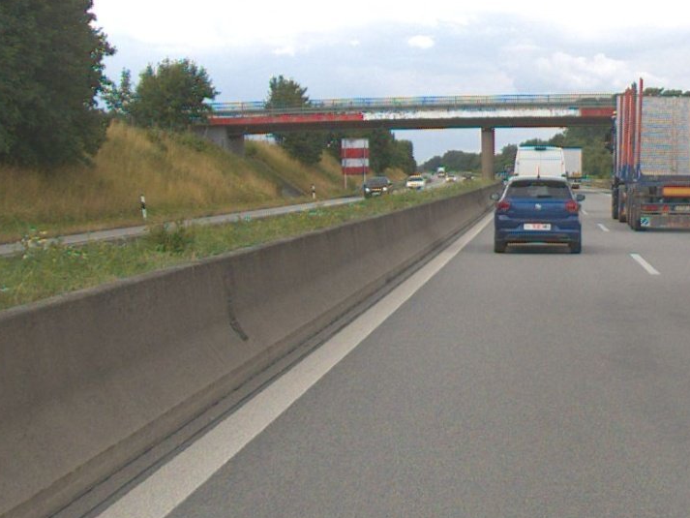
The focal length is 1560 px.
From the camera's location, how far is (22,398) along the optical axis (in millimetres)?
7503

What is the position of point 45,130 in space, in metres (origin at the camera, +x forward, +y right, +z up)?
(67.40, -12.30, 5.16)

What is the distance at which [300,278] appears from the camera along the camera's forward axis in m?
15.6

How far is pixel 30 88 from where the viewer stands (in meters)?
66.1

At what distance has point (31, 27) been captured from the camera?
64555 mm

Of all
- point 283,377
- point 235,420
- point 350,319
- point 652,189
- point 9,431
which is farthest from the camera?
point 652,189

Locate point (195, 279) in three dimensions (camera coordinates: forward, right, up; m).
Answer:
(11.16, -1.02, -0.13)

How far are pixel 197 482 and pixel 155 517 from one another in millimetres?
792

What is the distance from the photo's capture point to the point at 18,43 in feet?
205

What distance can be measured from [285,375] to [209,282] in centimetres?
105

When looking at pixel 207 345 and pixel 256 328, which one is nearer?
pixel 207 345

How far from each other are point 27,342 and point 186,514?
3.68ft

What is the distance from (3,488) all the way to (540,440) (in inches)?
134

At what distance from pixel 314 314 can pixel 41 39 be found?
5154 centimetres

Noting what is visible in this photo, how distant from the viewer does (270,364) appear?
12481 millimetres

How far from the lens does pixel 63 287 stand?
32.9ft

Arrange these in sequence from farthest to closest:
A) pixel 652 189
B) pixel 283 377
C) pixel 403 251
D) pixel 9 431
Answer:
pixel 652 189, pixel 403 251, pixel 283 377, pixel 9 431

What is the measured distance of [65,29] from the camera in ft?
231

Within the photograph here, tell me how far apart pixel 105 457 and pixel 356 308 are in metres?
9.96

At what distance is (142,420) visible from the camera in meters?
8.88

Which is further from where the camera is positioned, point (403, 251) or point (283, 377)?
point (403, 251)

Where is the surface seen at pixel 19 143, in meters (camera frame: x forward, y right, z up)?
(67.94, -13.43, 4.65)

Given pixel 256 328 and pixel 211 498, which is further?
pixel 256 328
